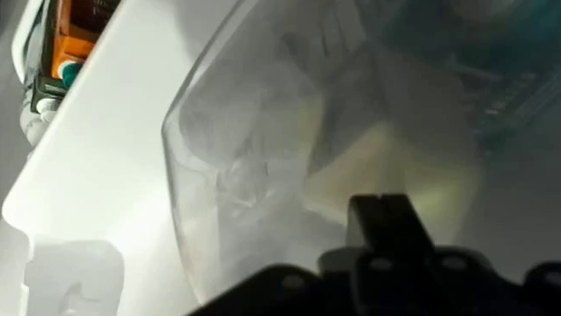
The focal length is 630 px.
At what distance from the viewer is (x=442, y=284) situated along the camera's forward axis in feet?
0.398

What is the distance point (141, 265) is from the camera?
0.734 m

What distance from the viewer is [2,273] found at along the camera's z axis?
78.2cm

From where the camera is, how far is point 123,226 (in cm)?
71.6

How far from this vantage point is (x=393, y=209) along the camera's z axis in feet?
0.518

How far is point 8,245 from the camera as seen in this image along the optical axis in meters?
0.804

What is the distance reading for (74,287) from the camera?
0.684m

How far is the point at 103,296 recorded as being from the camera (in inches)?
27.72

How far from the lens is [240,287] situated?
118 millimetres
